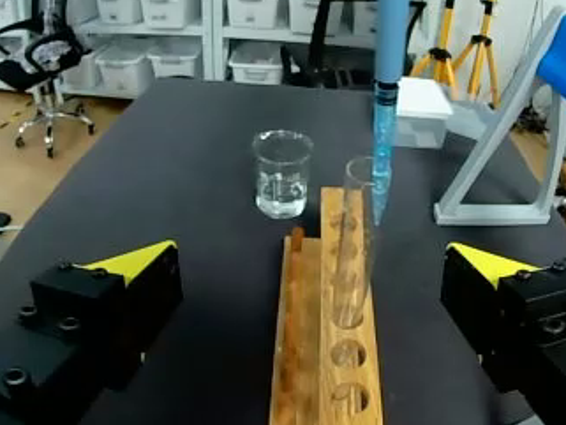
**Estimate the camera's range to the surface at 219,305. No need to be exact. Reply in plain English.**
Its depth is about 341 millimeters.

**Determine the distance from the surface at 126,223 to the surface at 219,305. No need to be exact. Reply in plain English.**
About 158 millimeters, straight-line.

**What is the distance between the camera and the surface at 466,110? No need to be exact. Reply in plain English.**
That's 575 millimeters.

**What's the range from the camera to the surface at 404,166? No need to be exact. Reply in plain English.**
Close to 508 millimeters.

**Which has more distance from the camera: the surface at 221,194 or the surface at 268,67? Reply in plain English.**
That would be the surface at 268,67.

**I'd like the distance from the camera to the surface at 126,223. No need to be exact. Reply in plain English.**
That's 411 millimeters.

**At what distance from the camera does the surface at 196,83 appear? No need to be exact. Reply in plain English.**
It's roughly 699 millimeters from the lens.

